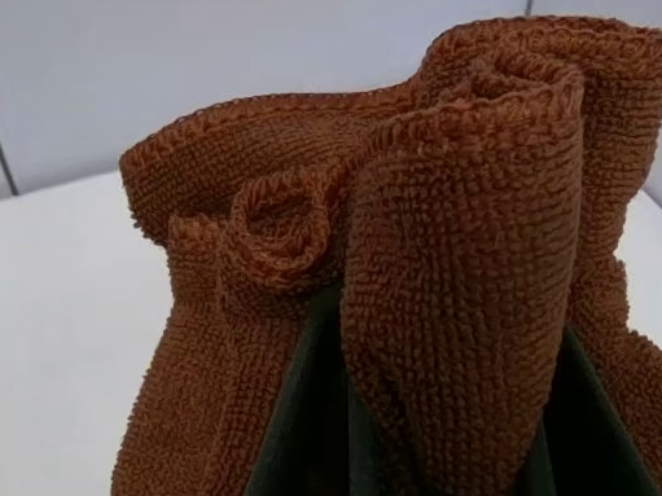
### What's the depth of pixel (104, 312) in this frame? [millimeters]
514 millimeters

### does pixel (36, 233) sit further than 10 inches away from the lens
yes

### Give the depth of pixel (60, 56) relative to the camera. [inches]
21.7 inches

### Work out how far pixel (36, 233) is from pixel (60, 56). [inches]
4.5 inches

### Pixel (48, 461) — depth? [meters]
0.438 meters

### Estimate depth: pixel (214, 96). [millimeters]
621 millimeters

